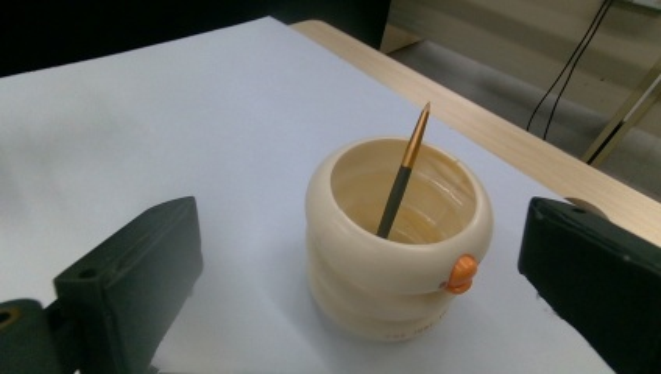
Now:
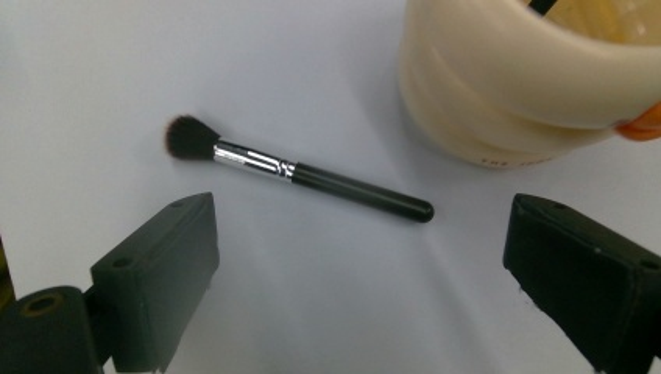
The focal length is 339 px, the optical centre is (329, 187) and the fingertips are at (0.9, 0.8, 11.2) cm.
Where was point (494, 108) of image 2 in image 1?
[377, 291]
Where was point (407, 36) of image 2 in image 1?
[310, 256]
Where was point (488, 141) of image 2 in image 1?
[383, 317]
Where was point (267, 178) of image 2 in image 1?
out of view
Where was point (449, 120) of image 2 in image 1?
[352, 308]
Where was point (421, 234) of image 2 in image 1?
out of view
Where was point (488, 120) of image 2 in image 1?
[377, 301]
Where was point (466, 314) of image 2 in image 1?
out of view
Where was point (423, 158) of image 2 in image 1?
[341, 345]
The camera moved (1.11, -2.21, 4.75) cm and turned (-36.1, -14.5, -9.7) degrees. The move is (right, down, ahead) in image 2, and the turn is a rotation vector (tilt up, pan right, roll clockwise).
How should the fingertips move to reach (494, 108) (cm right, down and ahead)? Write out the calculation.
In image 1: (377, 291)
Lens distortion: small
With the camera's turn undone = (377, 291) rotated by (36.1, 14.5, 9.7) degrees = (472, 85)
Disparity in y = 85 - 108 = -23 px
Pixels from centre = 85 - 187 = -102 px
Depth = (focal length * move down - pixels from centre * move ahead) / disparity = (339 * (-2.21) - (-102) * 4.75) / (-23) = (-749.19 - (-484.5)) / (-23) = -264.69 / (-23) = 11.5 cm
Right of the camera = (x - centre x) * depth / focal length = (494 - 329) * 11.5 / 339 = 5.6 cm
Down from the camera = (y - centre y) * depth / focal length = (108 - 187) * 11.5 / 339 = -2.7 cm
From the fingertips = (right, down, depth) - fingertips = (5.6, -2.7, 11.5) - (0.9, 0.8, 11.2) = (4.7, -3.5, 0.3) cm
Between the fingers? no
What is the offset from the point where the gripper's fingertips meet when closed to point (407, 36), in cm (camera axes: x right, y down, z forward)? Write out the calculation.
In image 1: (310, 256)
Lens distortion: small
With the camera's turn undone = (310, 256) rotated by (36.1, 14.5, 9.7) degrees = (409, 34)
Disparity in x = 409 - 407 = 2 px, too small to triangulate
Depth ~ 14.4 cm
Right of the camera = (x - centre x) * depth / focal length = (407 - 329) * 14.4 / 339 = 3.3 cm
Down from the camera = (y - centre y) * depth / focal length = (36 - 187) * 14.4 / 339 = -6.4 cm
From the fingertips = (right, down, depth) - fingertips = (3.3, -6.4, 14.4) - (0.9, 0.8, 11.2) = (2.4, -7.2, 3.2) cm
Between the fingers? no
